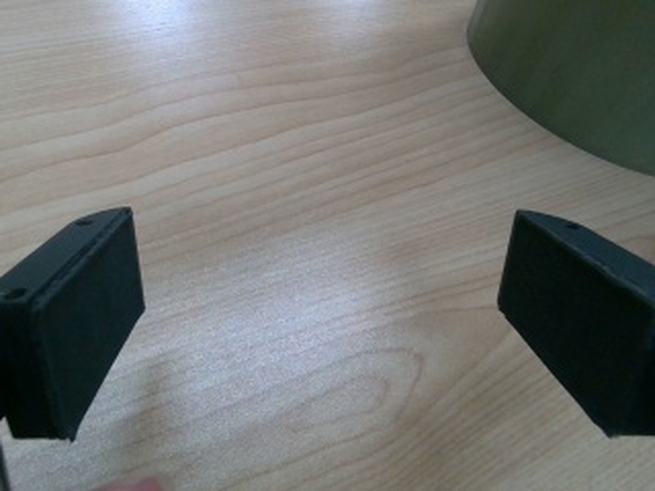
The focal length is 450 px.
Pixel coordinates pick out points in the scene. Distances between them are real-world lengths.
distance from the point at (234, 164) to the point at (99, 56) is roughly 0.084 m
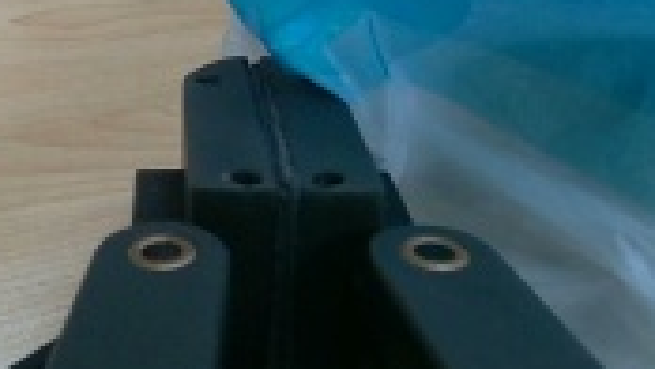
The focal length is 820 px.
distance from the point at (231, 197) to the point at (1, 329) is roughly 0.161 m
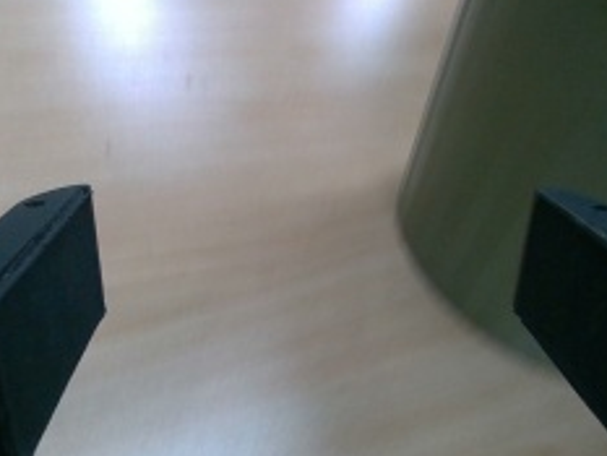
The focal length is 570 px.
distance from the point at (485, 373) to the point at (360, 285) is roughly 0.064 m
